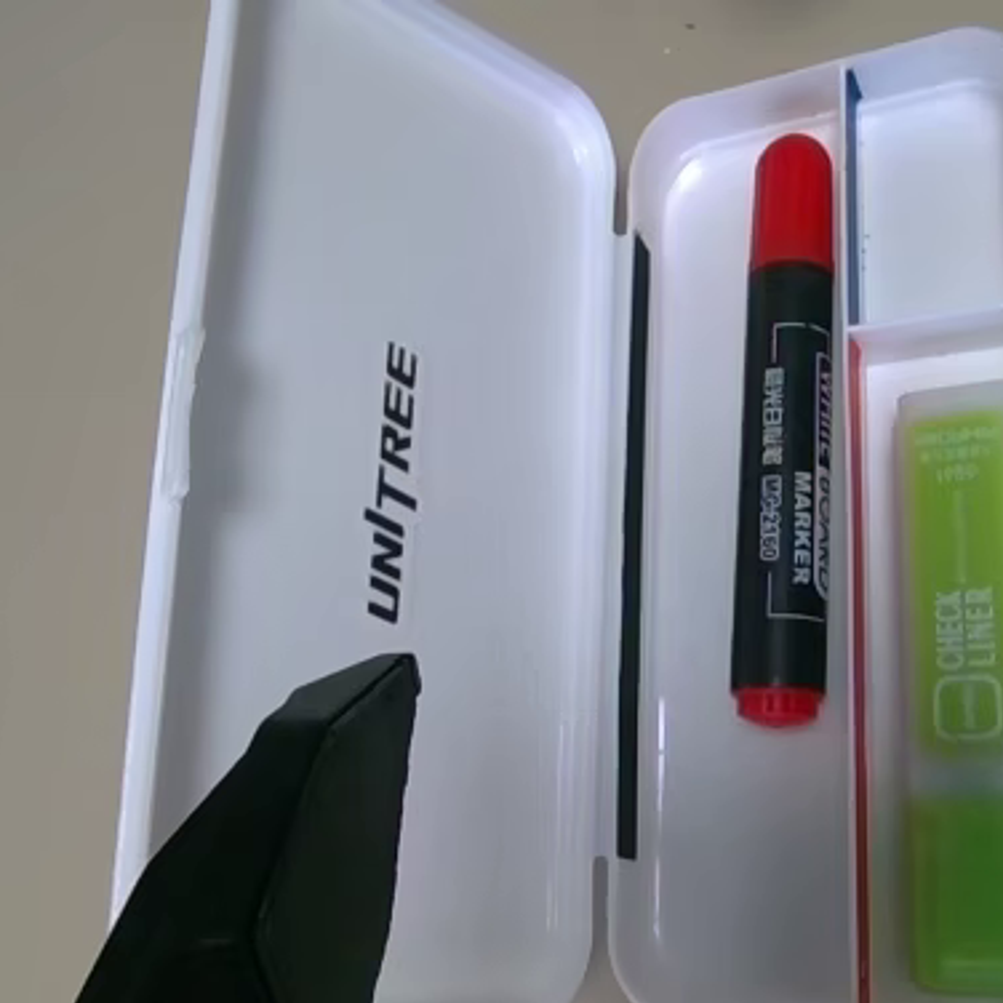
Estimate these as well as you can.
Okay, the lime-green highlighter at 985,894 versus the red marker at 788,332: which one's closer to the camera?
lime-green highlighter
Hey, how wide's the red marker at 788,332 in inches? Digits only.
0.7
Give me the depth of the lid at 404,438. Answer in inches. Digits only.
7.8
